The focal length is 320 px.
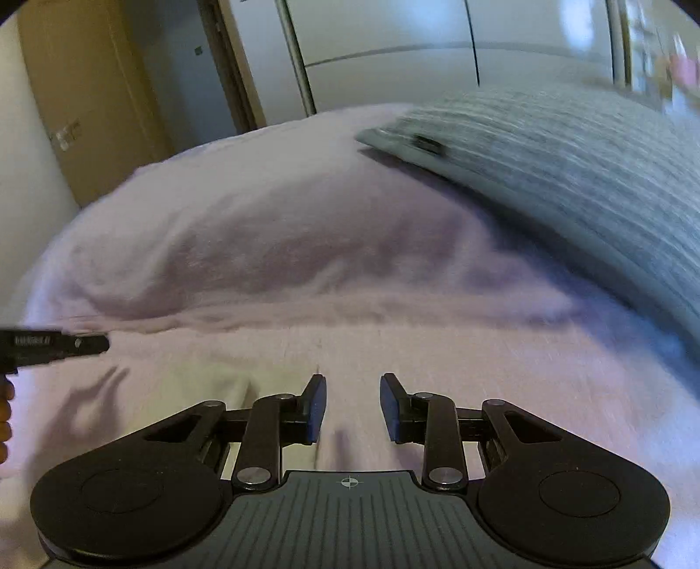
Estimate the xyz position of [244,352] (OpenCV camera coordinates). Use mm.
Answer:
(-65, 30, 209)

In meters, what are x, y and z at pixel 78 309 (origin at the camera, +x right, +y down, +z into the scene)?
(-0.315, 0.004, 0.299)

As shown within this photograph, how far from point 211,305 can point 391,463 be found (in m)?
0.184

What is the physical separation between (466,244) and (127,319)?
30.4cm

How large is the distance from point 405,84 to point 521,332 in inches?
58.35

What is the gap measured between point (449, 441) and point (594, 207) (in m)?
0.151

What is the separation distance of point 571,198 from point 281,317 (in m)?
0.198

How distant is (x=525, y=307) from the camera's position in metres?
0.176

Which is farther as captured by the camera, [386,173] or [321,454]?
[386,173]

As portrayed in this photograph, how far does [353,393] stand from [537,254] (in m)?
0.148

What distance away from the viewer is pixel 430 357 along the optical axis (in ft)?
0.570

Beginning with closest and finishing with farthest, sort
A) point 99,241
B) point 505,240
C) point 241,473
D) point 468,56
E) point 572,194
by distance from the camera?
1. point 241,473
2. point 572,194
3. point 505,240
4. point 99,241
5. point 468,56

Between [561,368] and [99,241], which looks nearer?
[561,368]

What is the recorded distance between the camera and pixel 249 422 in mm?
78

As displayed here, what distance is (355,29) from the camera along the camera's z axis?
1.114 m

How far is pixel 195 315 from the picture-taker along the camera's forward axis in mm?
249

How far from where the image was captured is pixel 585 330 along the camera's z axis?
0.507 ft

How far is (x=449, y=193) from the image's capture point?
0.204 meters

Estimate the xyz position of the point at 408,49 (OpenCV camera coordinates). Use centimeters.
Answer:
(29.5, -115.1, 111.5)

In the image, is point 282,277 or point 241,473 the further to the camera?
point 282,277

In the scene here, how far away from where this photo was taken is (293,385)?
182 mm

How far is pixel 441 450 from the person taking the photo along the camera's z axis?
0.065 meters

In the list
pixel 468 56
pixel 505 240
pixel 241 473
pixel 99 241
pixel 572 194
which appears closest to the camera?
pixel 241 473
